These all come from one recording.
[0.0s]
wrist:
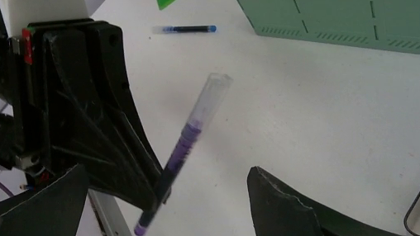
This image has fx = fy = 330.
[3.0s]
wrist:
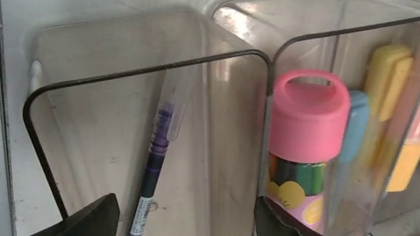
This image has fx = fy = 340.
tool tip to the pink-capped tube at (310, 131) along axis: 0.033 m
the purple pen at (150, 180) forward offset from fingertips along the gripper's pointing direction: 0.029 m
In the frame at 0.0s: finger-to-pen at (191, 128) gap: 0.034 m
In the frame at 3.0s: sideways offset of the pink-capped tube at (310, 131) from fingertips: right by 0.059 m
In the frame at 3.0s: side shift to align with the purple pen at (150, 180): left by 0.021 m
